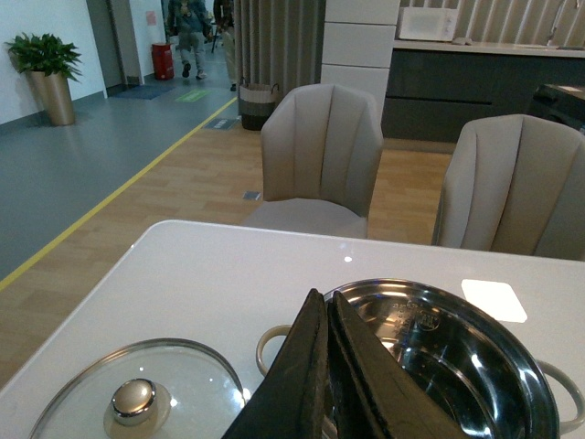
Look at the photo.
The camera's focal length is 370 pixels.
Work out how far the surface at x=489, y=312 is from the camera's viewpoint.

Somewhere near 608 mm.

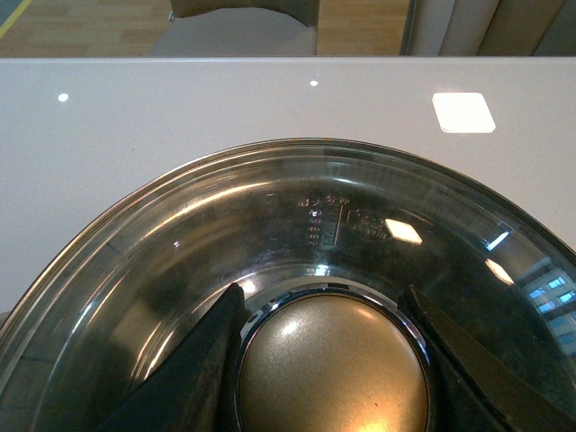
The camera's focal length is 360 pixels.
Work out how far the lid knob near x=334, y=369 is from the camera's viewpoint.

Somewhere near 78 mm.

